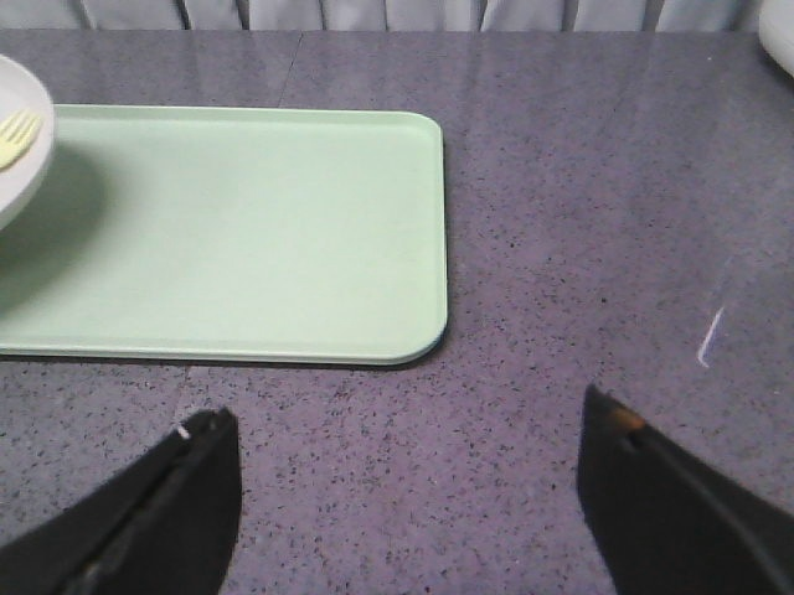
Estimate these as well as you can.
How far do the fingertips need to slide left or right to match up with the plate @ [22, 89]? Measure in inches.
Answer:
9.7 in to the left, approximately.
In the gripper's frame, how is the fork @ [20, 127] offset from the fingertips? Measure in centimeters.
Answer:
The hand-frame displacement from the fingertips to the fork @ [20, 127] is 24.1 cm to the left, 2.7 cm up and 30.0 cm forward.
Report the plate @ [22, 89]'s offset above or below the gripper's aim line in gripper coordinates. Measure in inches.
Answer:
It's 1.9 in up.
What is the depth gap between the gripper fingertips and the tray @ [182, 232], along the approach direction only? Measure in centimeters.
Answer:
Approximately 29.6 cm.
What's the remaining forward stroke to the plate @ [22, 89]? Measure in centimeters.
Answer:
About 32.1 cm.
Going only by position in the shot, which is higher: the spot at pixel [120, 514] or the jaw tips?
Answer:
In the shot, the jaw tips appear higher than the spot at pixel [120, 514].
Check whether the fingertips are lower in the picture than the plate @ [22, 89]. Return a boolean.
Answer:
True.
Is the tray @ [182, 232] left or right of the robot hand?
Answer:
That's left.
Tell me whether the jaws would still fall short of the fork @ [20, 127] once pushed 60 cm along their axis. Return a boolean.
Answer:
false
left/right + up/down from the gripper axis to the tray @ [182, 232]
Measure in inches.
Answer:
The gripper should go 5.7 in to the left and 1.6 in down.
